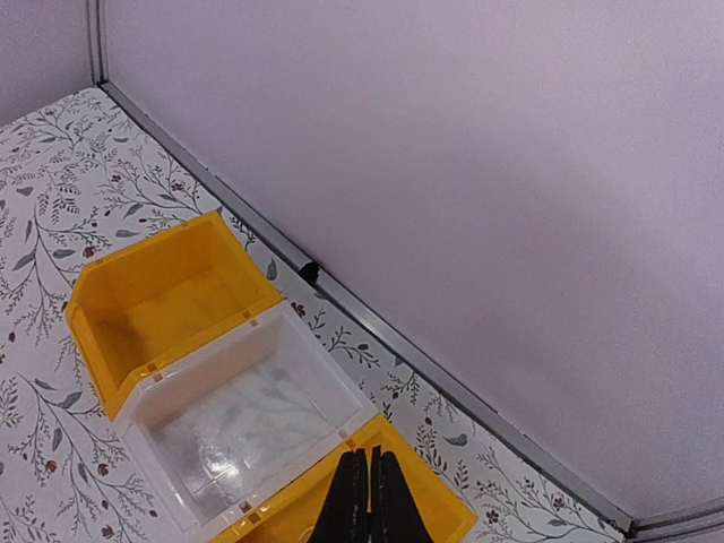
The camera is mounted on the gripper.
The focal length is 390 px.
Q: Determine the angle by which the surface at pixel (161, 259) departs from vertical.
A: 1 degree
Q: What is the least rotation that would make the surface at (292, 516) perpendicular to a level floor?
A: 90 degrees
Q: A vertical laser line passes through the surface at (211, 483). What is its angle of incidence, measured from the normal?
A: 1 degree
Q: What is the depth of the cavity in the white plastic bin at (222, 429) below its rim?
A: 8 cm
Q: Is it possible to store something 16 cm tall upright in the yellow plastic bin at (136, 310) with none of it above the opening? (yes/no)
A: no
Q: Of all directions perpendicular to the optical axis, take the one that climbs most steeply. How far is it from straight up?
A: 50 degrees
